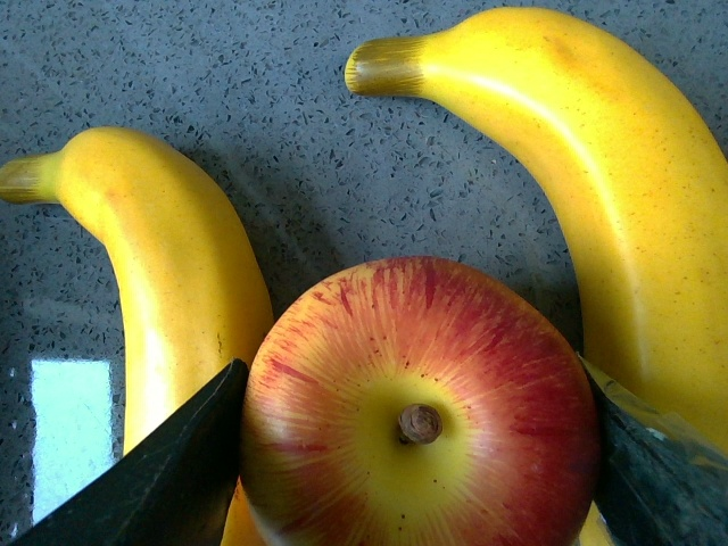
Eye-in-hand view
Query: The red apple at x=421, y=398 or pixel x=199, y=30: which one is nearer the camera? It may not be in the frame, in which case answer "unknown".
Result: The closer one is the red apple at x=421, y=398.
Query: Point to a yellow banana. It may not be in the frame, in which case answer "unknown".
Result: x=172, y=286
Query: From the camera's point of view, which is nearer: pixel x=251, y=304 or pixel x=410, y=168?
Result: Pixel x=251, y=304 is in front.
